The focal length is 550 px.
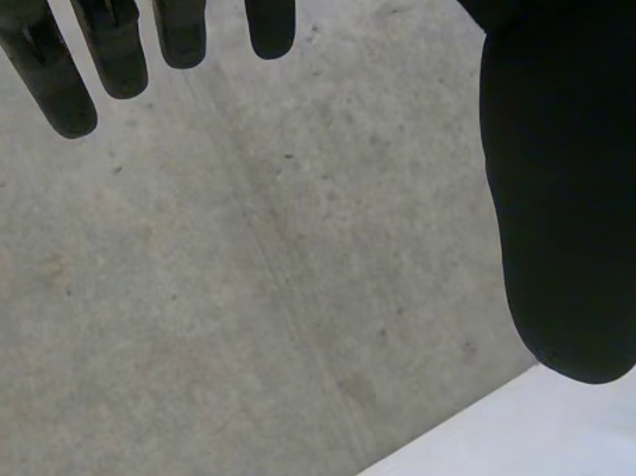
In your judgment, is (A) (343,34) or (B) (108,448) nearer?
(B) (108,448)

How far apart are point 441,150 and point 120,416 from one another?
22.35 inches

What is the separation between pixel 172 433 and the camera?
657 millimetres

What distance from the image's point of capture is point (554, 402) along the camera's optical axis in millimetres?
723

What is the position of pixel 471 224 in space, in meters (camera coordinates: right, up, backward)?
(0.225, 0.020, -0.821)

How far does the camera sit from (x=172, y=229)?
2.237 ft

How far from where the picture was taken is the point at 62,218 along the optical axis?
0.64 meters

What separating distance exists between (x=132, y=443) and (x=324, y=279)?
318 millimetres

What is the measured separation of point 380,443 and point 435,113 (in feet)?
1.56

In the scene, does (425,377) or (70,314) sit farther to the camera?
(425,377)

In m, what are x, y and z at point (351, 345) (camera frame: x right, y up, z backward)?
(0.045, -0.147, -0.743)

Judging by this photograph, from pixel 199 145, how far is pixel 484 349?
498 mm

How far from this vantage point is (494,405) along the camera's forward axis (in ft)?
2.51

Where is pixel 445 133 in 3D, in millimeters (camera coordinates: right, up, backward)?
(185, 153, -820)

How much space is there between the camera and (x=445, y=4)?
33.15 inches

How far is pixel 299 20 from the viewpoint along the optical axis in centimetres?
76.2

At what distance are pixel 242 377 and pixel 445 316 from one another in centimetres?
30.4

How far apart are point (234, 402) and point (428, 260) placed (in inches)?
13.22

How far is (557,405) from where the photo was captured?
0.71 metres

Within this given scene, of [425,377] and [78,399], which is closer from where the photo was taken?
[78,399]

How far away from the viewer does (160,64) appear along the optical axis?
27.40 inches
